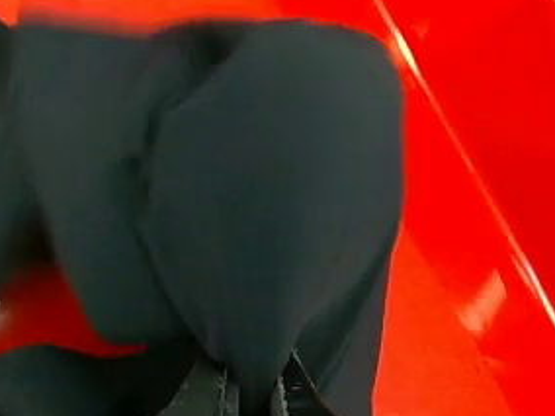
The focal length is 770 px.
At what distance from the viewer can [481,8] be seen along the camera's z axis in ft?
0.976

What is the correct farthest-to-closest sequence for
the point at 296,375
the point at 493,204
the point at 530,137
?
the point at 493,204, the point at 530,137, the point at 296,375

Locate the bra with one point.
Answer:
[184, 178]

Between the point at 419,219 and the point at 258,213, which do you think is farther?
the point at 419,219

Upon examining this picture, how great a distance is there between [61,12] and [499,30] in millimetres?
162

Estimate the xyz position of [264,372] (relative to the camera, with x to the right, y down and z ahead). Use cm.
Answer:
(-0.2, 2.6, 12.0)

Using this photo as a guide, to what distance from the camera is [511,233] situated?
1.100ft

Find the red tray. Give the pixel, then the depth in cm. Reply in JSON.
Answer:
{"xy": [534, 217], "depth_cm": 32.6}

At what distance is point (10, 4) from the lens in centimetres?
26.9

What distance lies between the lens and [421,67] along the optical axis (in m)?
0.333

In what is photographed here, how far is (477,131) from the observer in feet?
1.077

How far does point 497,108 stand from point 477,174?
0.106ft

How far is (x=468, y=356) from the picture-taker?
0.319 metres

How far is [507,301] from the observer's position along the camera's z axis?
331 mm

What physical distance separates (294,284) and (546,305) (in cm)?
24.3

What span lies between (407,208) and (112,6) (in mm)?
141

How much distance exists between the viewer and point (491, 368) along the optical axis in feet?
1.057

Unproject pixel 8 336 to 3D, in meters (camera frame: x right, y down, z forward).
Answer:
(-0.088, 0.042, 0.247)

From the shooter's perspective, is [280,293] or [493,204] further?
[493,204]
